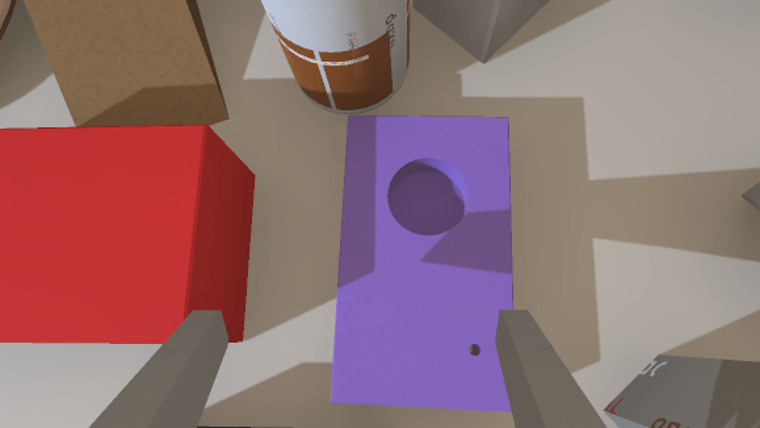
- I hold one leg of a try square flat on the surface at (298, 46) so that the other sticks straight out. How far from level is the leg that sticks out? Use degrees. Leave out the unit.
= 0
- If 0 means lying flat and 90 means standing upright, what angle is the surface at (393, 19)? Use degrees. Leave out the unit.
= 90
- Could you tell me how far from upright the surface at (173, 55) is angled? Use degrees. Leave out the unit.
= 70
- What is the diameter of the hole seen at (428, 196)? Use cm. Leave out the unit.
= 3
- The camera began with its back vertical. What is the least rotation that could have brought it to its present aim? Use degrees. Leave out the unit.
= 74
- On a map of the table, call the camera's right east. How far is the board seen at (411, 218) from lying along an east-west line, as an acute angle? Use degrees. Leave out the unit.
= 88
